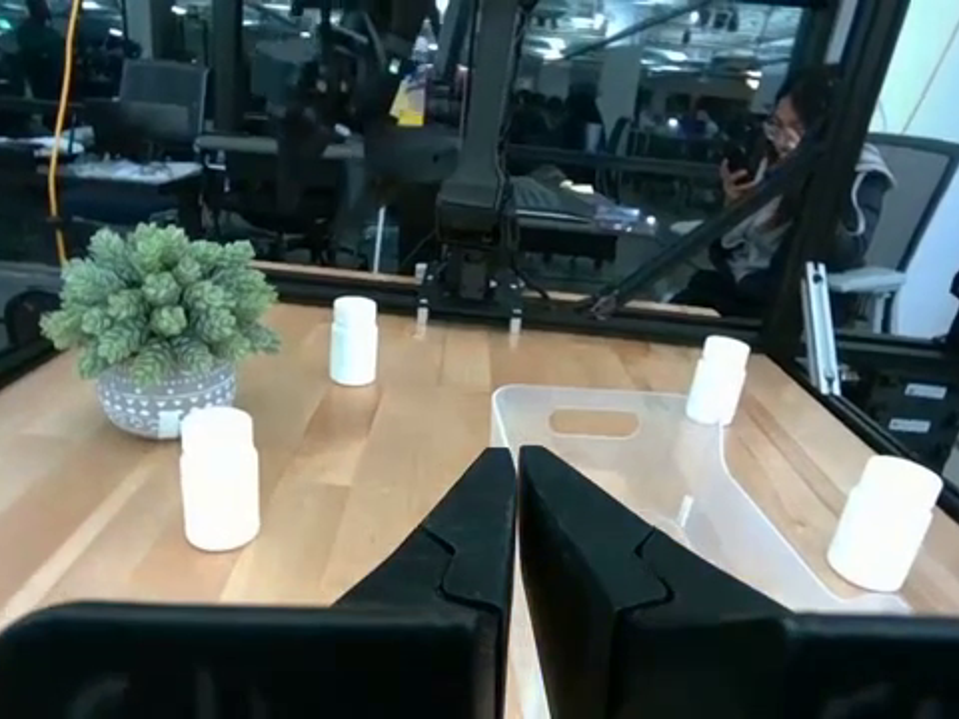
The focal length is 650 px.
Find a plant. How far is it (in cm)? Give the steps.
Pixel: (166, 296)
Edge pixels: (53, 312), (274, 295)
Span in the image = sqrt((274 - 53)**2 + (312 - 295)**2) = 222 px
Real span ~ 14.4 cm
Distance = focal length * real span / span in the image = 650 * 14.4 / 222 = 42.2 cm
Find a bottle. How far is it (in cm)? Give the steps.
Pixel: (220, 456)
Edge pixels: (219, 408), (219, 550)
Span in the image = 550 - 408 = 142 px
Real span ~ 8.0 cm
Distance = focal length * real span / span in the image = 650 * 8.0 / 142 = 36.6 cm
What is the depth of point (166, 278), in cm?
41.0
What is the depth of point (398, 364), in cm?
64.8
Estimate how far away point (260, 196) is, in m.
1.19
